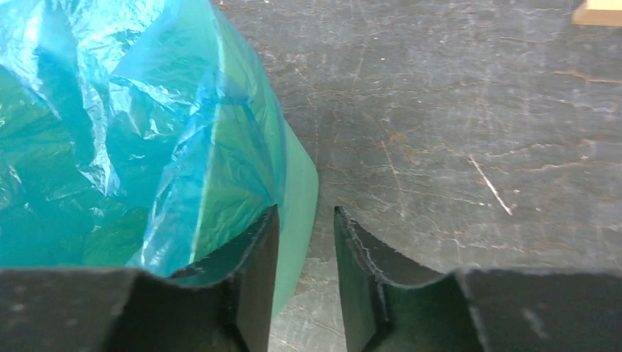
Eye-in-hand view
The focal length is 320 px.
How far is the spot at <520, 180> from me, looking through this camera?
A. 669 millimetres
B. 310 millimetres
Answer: B.
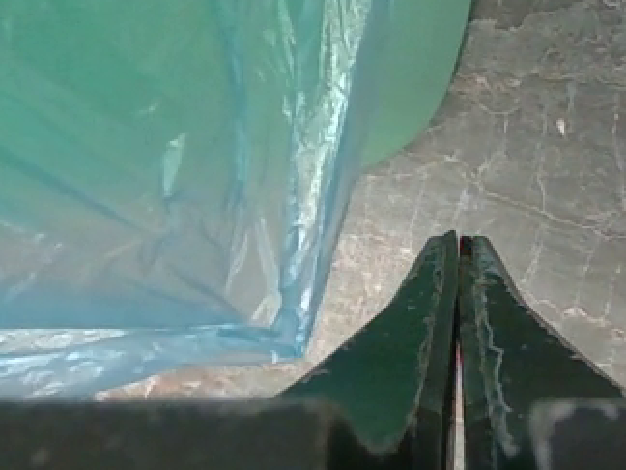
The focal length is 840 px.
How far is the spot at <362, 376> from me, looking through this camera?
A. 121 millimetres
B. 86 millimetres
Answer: B.
